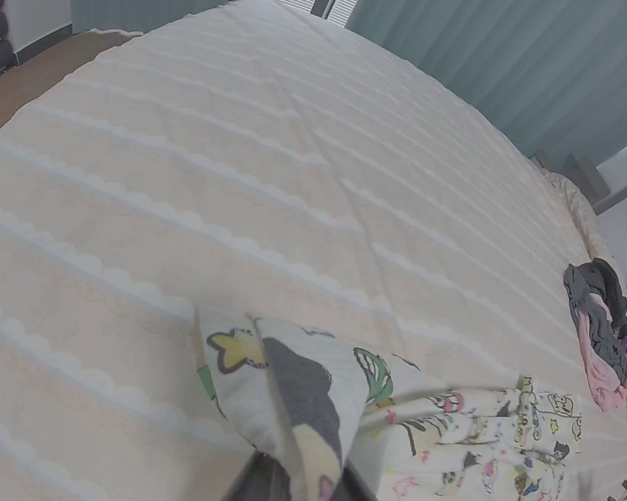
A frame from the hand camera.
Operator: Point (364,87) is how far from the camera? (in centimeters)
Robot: Roughly 55.9 centimeters.
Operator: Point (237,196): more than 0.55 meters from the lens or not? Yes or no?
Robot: No
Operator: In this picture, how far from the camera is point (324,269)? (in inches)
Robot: Estimated at 10.0 inches.
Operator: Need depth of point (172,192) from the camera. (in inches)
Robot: Depth: 9.3 inches.
